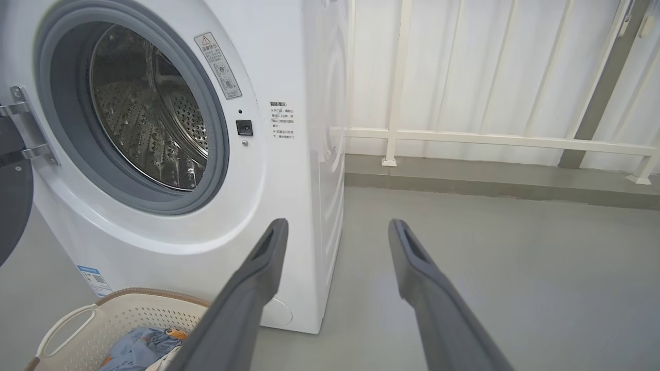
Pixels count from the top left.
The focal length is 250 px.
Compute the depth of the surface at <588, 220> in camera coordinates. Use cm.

91.2

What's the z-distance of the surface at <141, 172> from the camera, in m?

0.506

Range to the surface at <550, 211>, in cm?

98.4

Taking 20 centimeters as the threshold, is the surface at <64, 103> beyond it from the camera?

yep

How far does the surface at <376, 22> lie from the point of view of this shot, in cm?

99.3

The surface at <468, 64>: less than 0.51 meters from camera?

nope

